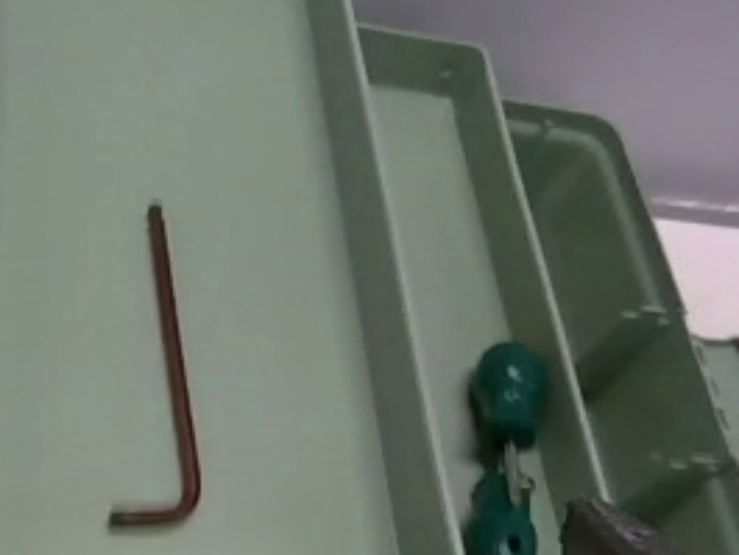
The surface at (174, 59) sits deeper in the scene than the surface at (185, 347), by 9.2cm.
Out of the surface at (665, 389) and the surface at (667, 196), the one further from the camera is the surface at (667, 196).
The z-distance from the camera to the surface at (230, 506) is 39.3cm.
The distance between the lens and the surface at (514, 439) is 52.0cm.
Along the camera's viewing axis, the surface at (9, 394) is 38.6cm out.
